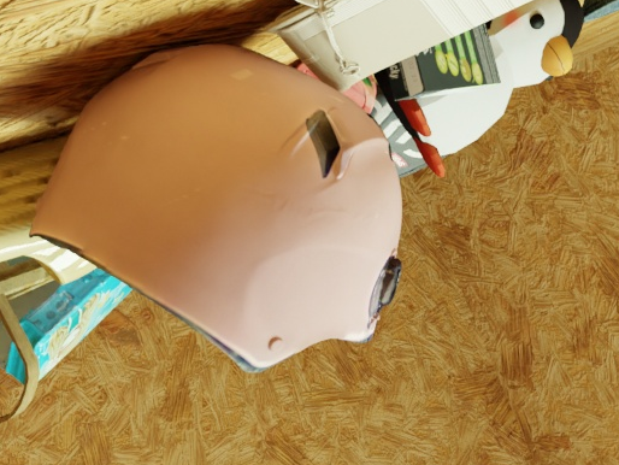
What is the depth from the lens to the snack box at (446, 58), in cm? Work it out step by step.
Edges: (380, 79), (494, 55)
Real size across the view ~ 8.9 cm
Size in pixels = sqrt((494 - 380)**2 + (79 - 55)**2) = 116 px
Focal length ~ 1110 px
Depth = focal length * real size / size in pixels = 1110 * 8.9 / 116 = 85.2 cm
